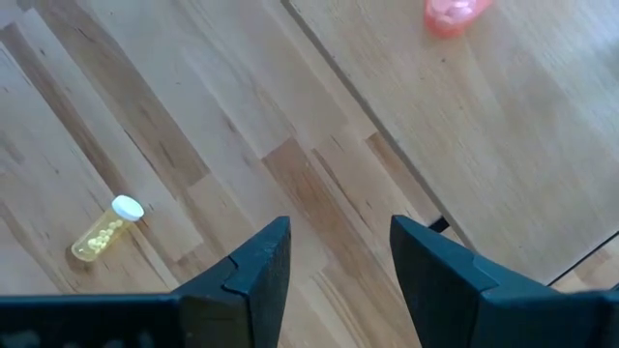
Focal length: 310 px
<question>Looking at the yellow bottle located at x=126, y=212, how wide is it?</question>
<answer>2.3 cm wide.</answer>
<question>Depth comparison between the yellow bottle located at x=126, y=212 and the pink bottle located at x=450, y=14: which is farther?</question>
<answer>The yellow bottle is the more distant one.</answer>
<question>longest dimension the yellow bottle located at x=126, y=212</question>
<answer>6.9 cm, roughly.</answer>
